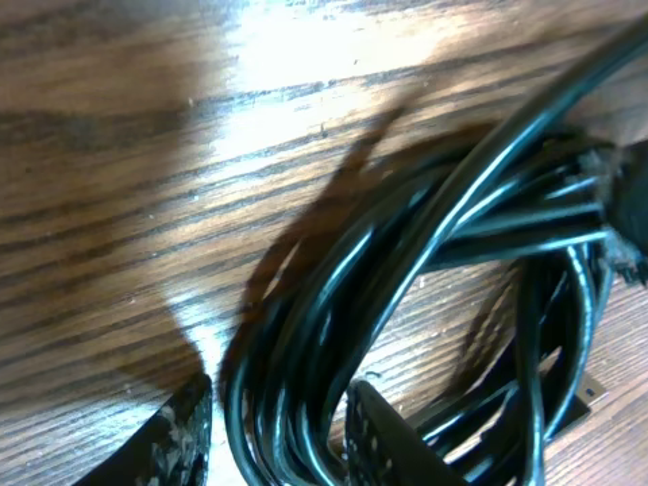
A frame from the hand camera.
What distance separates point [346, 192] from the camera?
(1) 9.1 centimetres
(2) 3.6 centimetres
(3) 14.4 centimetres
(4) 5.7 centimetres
(1)
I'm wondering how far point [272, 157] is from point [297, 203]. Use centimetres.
1.1 centimetres
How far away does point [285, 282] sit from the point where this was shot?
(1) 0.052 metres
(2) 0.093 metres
(2)
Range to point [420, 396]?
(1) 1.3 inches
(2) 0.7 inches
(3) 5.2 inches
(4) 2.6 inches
(3)
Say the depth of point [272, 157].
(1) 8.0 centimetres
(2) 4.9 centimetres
(1)
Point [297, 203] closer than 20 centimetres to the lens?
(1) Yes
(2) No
(1)
